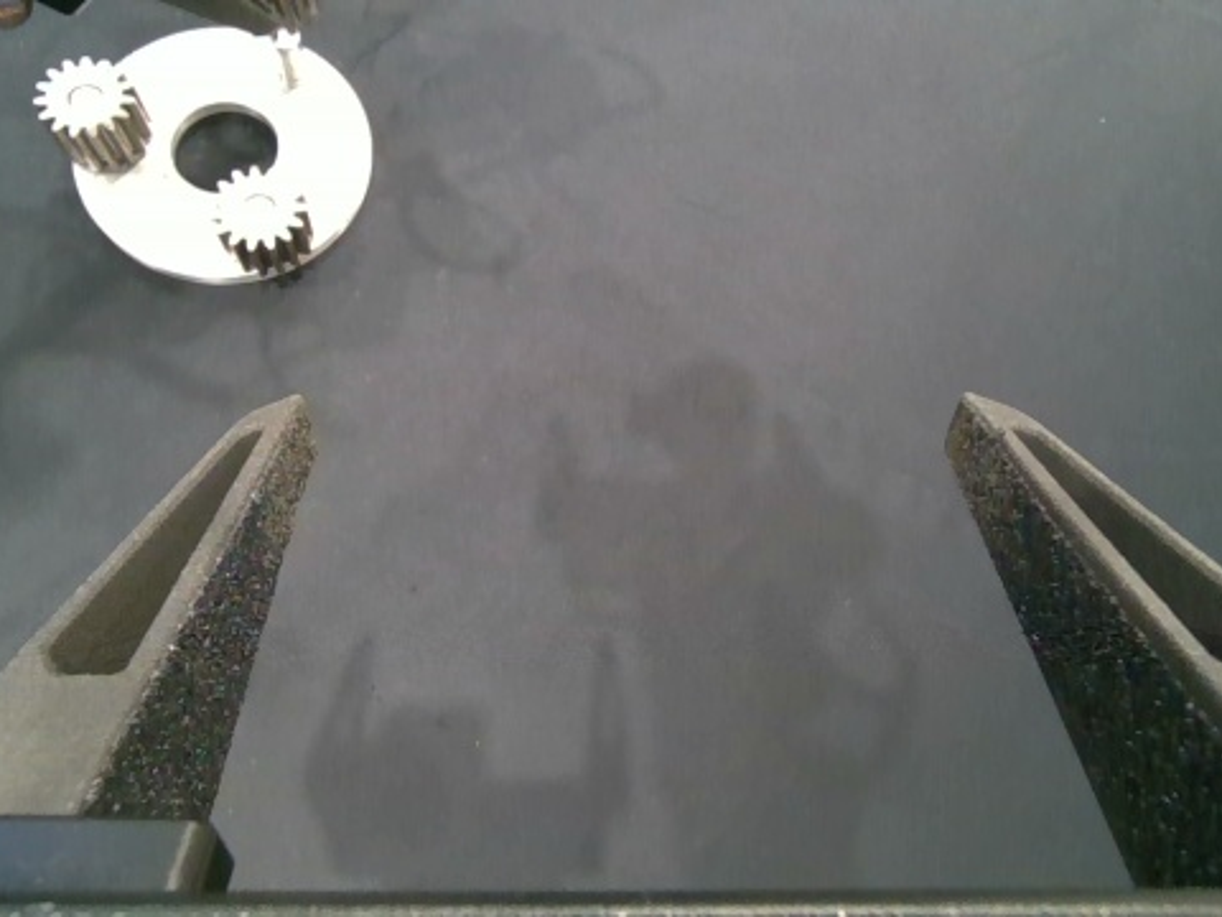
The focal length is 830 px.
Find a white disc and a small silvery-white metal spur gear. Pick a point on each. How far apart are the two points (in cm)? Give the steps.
White disc: pixel (204, 72), depth ≈ 40.6 cm
Small silvery-white metal spur gear: pixel (92, 110), depth ≈ 36.8 cm
Gap in the image plane ≈ 4.9 cm
Depth gap = 40.6 - 36.8 = 3.8 cm
Total distance = √(gap in the image plane² + depth gap²) = √(4.9² + 3.8²) = 6.2 cm
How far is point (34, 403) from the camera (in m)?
0.365
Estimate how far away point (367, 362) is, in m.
0.388
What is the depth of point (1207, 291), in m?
0.456
